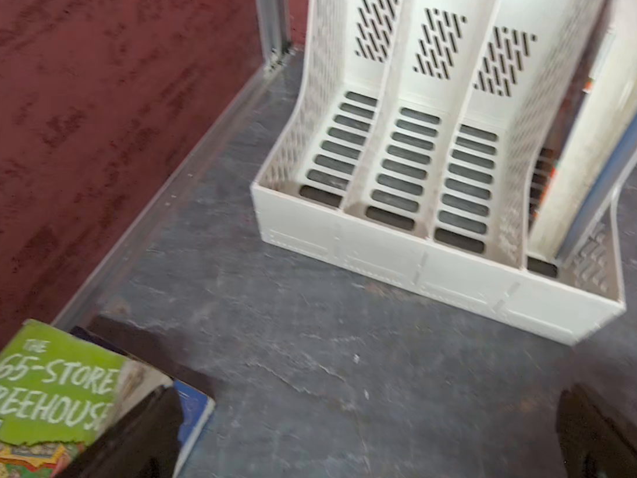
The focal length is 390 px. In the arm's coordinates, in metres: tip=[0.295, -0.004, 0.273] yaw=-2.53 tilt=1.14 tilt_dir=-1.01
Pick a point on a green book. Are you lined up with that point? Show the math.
Green book: at (16, 415)
Going straight down, the gripper lands at: (333, 476)
Error right in the image ≈ -0.225 m
Error up in the image ≈ 0.029 m
Image right, in the arm's axes = (cos(yaw), sin(yaw)) = (cos(-2.53), sin(-2.53)) = (-0.819, -0.574)
Image up, in the arm's axes = (-sin(yaw), cos(yaw)) = (0.574, -0.819)
Move = error right × image right + error up × image up = -0.225 × (-0.819, -0.574) + 0.029 × (0.574, -0.819) = (0.201, 0.105) m
Goal = tip + move = (0.295, -0.004) + (0.201, 0.105) = (0.496, 0.101) m
Distance to move = √(0.201² + 0.105²) = 0.227 m
Lined up (within 0.02 m)? 0.227 ≥ 0.02, so no
